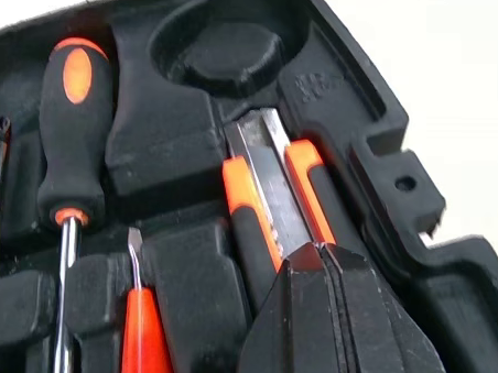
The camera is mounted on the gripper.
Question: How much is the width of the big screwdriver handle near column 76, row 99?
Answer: 0.020 meters.

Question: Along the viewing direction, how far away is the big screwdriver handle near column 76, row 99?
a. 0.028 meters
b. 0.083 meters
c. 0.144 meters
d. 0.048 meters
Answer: c.

